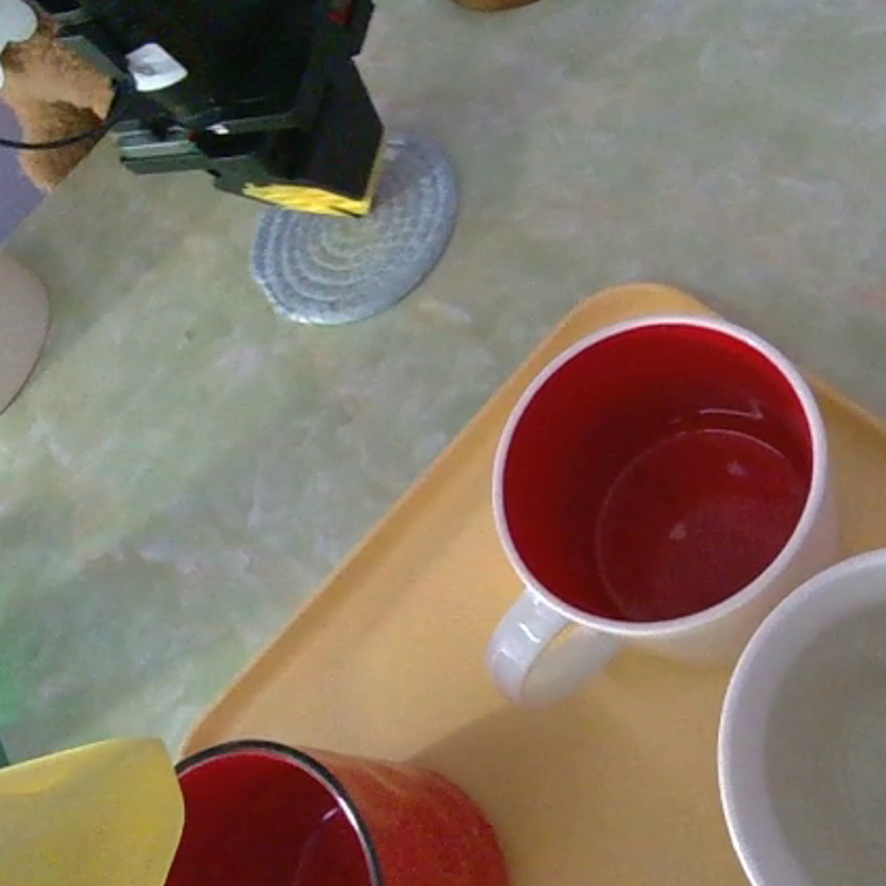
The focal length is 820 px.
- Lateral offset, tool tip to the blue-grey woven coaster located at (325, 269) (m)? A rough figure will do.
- The lateral offset of the blue-grey woven coaster from the gripper fingertips is 0.12 m left.
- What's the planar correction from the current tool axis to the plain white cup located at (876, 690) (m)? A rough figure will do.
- To line the gripper up with the plain white cup located at (876, 690) in its own frame, it should move 0.09 m right and 0.09 m down.
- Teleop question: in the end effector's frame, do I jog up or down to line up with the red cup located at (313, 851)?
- In the gripper's own frame, the vertical direction toward the red cup located at (313, 851) is down.
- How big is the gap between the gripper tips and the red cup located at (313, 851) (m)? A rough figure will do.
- The straight-line distance between the gripper tips and the red cup located at (313, 851) is 0.22 m.
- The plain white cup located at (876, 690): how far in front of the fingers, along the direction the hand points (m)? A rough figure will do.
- Along the gripper's pointing direction, the plain white cup located at (876, 690) lies ahead of the fingertips by 0.12 m.
